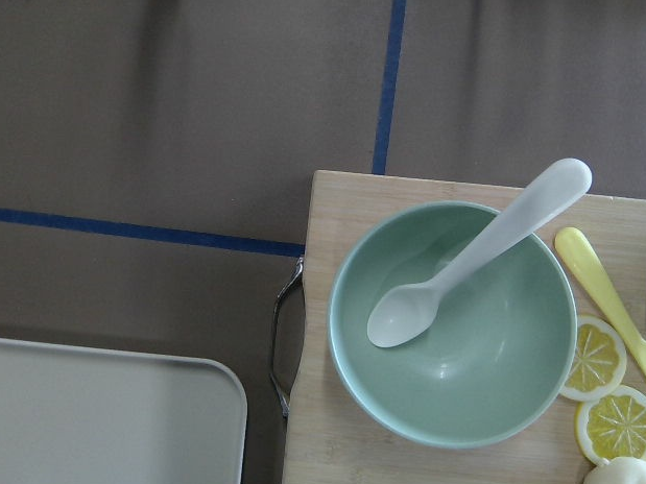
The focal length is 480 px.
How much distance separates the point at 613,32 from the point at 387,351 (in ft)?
0.953

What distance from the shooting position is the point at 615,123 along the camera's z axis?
0.355 m

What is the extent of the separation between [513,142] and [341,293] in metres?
0.183

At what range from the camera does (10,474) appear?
36.0 centimetres

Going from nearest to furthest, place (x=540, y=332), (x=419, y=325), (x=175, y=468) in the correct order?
(x=540, y=332) → (x=419, y=325) → (x=175, y=468)

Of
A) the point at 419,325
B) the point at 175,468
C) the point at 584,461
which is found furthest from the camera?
the point at 175,468

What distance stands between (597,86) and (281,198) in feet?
0.820

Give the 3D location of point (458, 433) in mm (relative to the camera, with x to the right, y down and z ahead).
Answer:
(76, 107, 271)

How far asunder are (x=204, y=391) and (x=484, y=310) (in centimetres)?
20.9

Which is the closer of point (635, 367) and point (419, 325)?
point (419, 325)

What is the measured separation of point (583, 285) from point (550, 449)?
116 millimetres

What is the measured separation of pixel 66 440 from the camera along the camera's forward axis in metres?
0.360

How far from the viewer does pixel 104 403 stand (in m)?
0.361

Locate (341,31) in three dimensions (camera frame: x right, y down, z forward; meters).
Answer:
(0.014, -0.160, 0.365)

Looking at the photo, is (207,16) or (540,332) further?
(207,16)

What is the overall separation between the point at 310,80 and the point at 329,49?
0.028 meters

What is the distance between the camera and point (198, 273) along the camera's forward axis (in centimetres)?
36.2

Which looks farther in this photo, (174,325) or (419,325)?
(174,325)

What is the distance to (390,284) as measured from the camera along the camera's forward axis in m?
0.313

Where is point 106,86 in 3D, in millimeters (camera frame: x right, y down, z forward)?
(-166, -120, 370)

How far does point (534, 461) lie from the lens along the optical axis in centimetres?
33.4

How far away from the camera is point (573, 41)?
35.9 cm

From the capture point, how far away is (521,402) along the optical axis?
0.892ft
